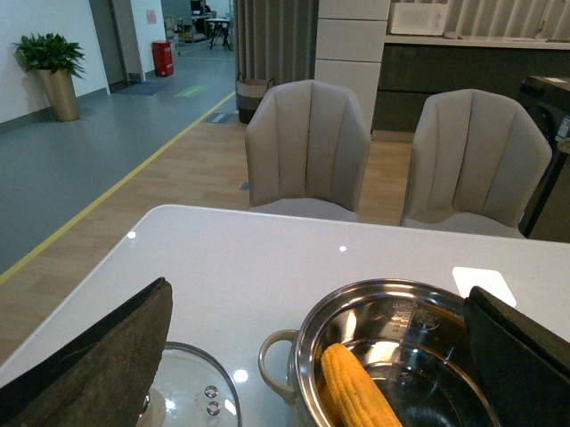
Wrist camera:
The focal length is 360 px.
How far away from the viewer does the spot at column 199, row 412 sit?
about 42.3 centimetres
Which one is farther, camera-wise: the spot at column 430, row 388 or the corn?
the spot at column 430, row 388
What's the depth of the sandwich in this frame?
The camera can't see the sandwich from here.
